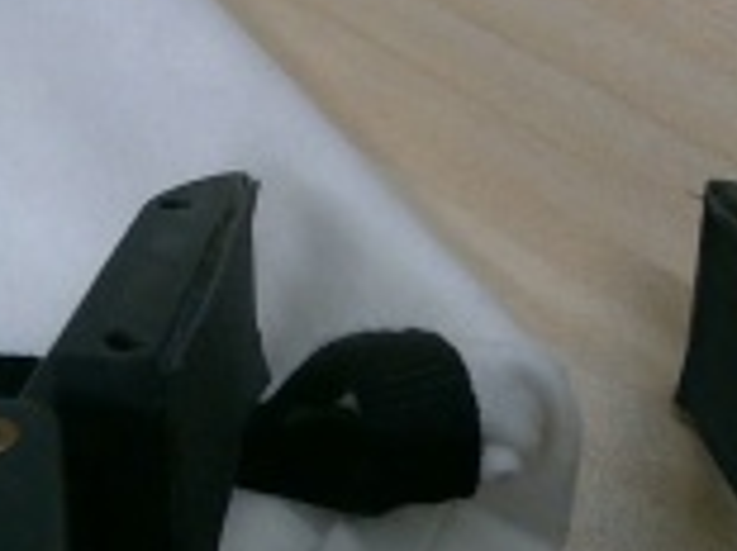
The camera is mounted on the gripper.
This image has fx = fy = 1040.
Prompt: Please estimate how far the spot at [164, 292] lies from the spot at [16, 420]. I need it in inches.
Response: 0.6 inches

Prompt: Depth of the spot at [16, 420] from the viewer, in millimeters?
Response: 67 millimeters

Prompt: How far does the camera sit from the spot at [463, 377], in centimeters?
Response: 9.0 centimeters

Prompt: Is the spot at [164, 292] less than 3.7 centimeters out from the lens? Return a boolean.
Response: false

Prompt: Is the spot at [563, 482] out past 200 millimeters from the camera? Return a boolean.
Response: false

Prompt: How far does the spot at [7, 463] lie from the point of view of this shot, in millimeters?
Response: 64 millimeters

